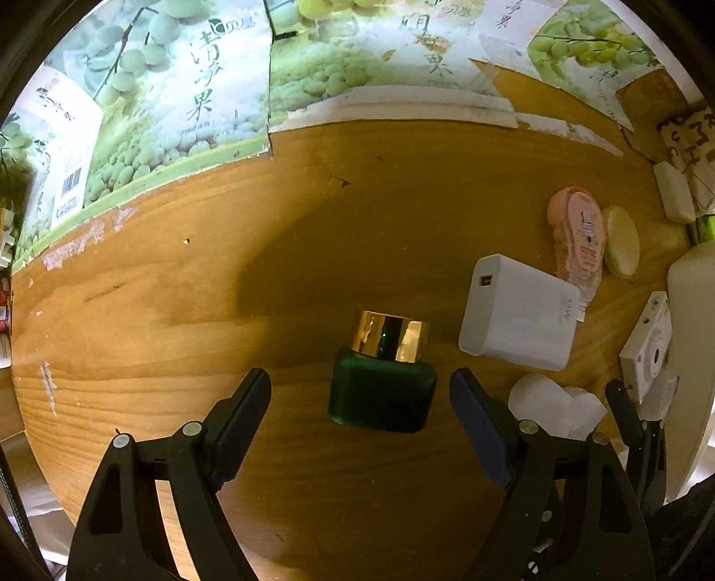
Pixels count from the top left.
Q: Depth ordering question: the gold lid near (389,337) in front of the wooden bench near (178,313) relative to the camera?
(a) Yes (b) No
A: a
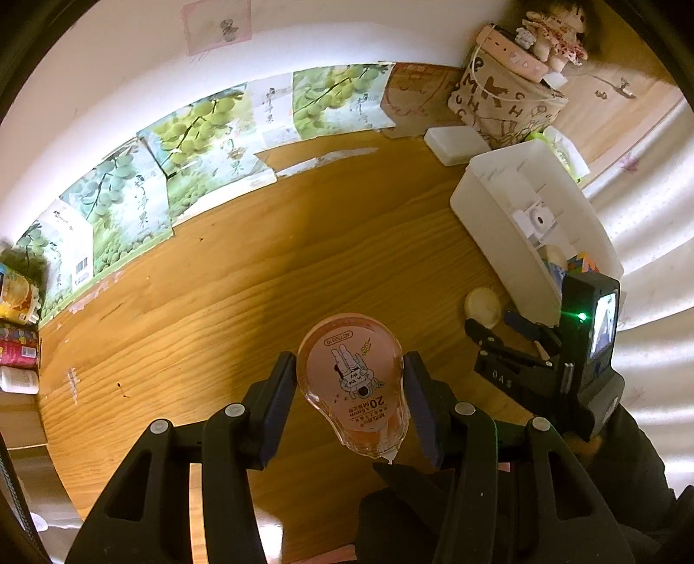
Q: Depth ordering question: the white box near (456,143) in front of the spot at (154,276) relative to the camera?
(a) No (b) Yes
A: a
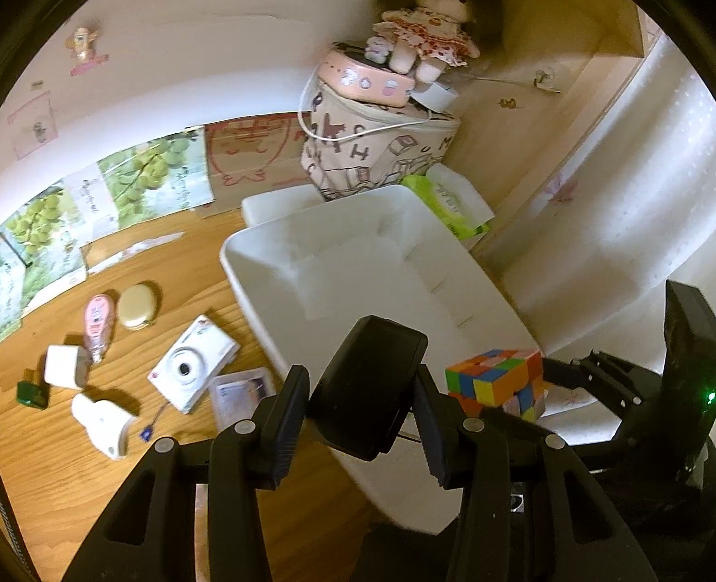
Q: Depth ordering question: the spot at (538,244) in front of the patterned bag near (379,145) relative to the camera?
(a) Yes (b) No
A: b
